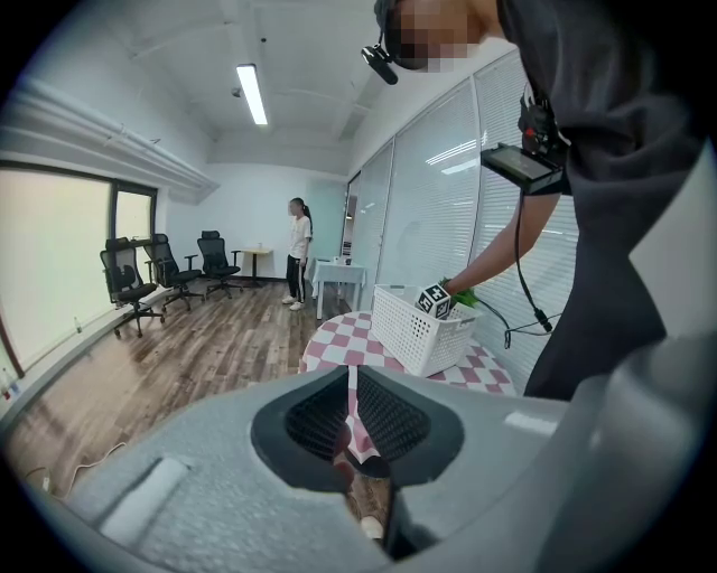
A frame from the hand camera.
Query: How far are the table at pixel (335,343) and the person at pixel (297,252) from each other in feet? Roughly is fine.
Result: roughly 7 ft
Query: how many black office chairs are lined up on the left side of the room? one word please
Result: three
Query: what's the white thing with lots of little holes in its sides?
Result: it's a white plastic basket.
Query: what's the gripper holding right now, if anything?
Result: it doesn't look like the gripper is holding anything.
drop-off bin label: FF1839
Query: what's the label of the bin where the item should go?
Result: the drop-off bin label is FF1839.
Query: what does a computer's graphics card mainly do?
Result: renders images for the display
